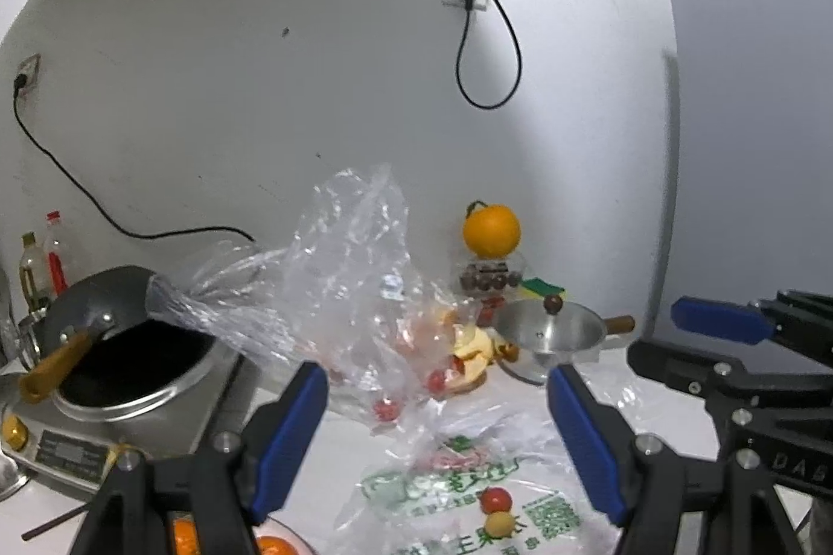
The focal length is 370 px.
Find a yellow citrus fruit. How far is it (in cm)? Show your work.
Location: (491, 229)
Endpoints: (463, 227), (520, 236)
Span in the image = √((520 − 463)² + (236 − 227)²) = 58 px
True span ≈ 9.7 cm
Depth = focal length × true span ÷ span in the image = 370 × 9.7 ÷ 58 = 61.9 cm
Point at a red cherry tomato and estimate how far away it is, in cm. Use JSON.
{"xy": [495, 498], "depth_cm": 28.2}
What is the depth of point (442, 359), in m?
0.456
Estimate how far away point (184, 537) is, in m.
0.186
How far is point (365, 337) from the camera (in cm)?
40.7
